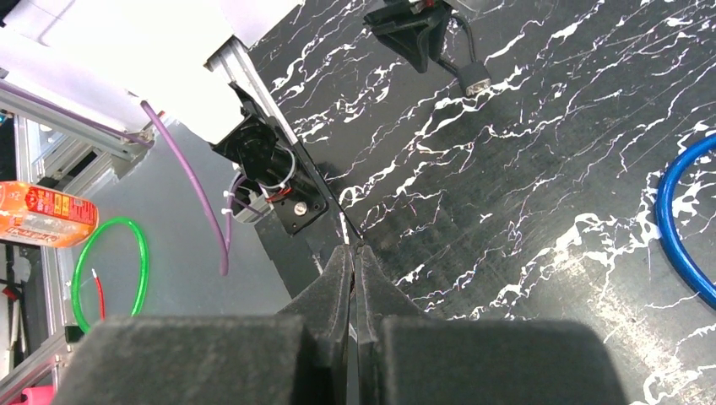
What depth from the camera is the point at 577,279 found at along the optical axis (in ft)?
1.157

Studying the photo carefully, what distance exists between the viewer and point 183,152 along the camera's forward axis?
0.650m

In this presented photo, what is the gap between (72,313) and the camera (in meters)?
0.648

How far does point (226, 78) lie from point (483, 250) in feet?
1.779

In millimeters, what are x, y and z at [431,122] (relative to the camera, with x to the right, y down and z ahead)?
(92, -107, 467)

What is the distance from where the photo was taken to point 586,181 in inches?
14.74

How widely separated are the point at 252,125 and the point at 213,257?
245 mm

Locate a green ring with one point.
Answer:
[144, 266]

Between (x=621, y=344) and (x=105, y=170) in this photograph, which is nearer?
(x=621, y=344)

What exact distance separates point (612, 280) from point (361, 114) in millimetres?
354

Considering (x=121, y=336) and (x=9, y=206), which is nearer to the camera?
(x=121, y=336)

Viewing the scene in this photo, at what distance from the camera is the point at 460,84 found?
0.456 meters

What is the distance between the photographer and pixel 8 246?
219.8cm

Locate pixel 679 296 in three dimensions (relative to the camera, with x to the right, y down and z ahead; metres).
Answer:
(0.282, 0.079, 0.318)

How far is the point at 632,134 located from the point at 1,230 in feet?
2.890

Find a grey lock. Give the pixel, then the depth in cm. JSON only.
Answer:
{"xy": [475, 78], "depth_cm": 44.0}

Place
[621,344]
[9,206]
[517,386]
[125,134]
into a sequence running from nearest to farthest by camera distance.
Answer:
1. [517,386]
2. [621,344]
3. [9,206]
4. [125,134]

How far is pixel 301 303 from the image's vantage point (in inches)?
3.46

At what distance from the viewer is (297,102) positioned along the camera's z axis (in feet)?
1.882
